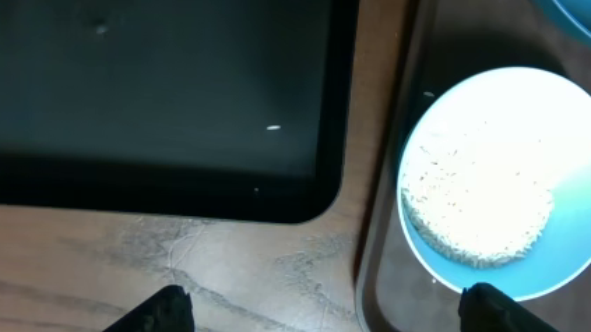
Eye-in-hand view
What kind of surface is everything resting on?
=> A brown wood-grain surface
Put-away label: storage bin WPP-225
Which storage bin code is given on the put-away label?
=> WPP-225
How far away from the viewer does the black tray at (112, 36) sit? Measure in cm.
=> 25.0
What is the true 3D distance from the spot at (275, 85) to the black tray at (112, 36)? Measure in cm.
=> 9.2
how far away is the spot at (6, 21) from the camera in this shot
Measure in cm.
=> 24.7
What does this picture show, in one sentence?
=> A light blue bowl of white grains with dark specks sits on a dark tray, next to a black tray with a few loose grains in it, on a wooden-looking surface.
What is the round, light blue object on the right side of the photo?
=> A bowl
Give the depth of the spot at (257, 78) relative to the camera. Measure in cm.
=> 25.5
